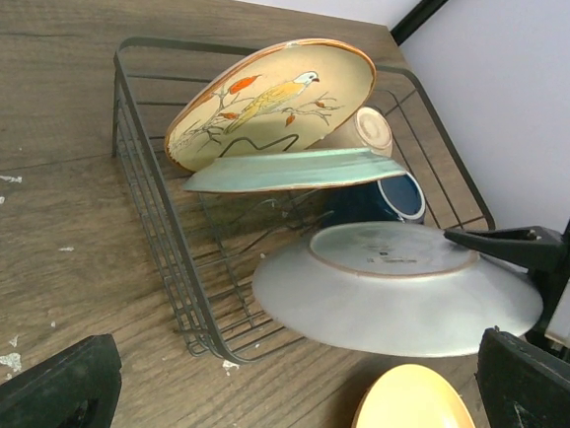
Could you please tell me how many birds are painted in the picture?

There is one painted bird.

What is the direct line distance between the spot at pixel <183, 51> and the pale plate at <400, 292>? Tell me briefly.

Just about 0.390 m.

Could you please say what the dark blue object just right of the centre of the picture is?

A cup

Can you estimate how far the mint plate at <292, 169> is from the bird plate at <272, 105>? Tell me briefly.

Just about 0.109 m.

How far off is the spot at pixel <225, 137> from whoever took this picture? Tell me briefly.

Looks like 0.380 m.

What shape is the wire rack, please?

Rectangular with rounded corners

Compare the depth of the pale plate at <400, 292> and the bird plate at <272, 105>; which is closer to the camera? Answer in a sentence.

The pale plate is nearer.

